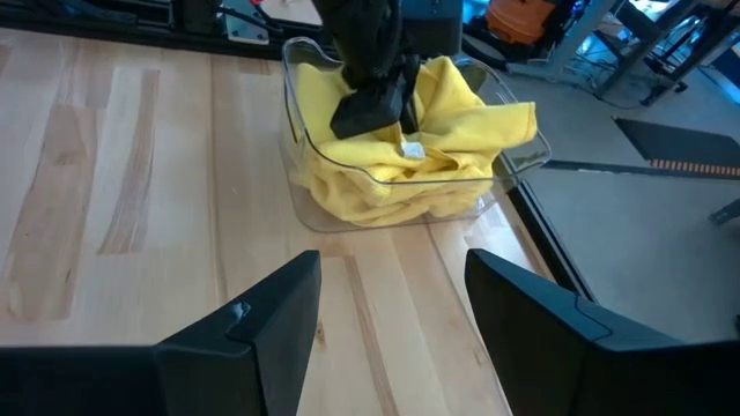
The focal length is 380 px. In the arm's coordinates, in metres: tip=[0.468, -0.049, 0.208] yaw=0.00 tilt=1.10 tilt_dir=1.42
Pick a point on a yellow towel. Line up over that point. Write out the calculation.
Yellow towel: pixel (376, 186)
Spot straight below the gripper: below the picture
Offset right in the picture ≈ 0.032 m
Offset up in the picture ≈ 0.158 m
Picture right, in the arm's axes = (cos(yaw), sin(yaw)) = (cos(0.00), sin(0.00)) = (1.000, 0.000)
Picture up, in the arm's axes = (-sin(yaw), cos(yaw)) = (0.000, 1.000)
Move = offset right × picture right + offset up × picture up = 0.032 × (1.000, 0.000) + 0.158 × (0.000, 1.000) = (0.032, 0.158) m
New position = tip + move = (0.468, -0.049) + (0.032, 0.158) = (0.500, 0.109) m
Length of the move = √(0.032² + 0.158²) = 0.161 m
Already lined up (within 0.02 m)? 0.161 ≥ 0.02, so no
